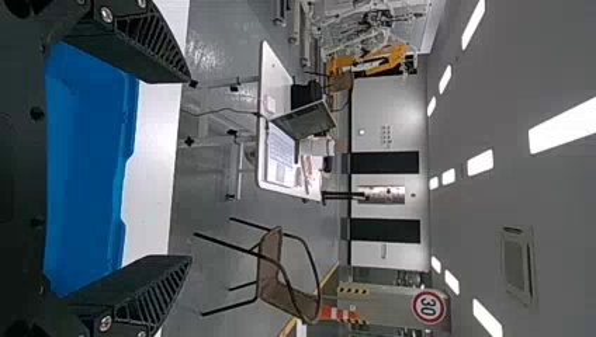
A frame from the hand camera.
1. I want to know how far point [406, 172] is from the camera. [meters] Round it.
8.5
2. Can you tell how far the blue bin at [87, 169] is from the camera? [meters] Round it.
0.4
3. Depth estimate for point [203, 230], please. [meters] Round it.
2.0
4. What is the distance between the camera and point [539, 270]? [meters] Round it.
3.1
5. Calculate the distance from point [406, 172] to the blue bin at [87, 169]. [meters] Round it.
8.7
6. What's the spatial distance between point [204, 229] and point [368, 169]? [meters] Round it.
7.2
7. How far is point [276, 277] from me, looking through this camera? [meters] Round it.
2.0
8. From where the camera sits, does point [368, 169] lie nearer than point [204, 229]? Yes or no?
no
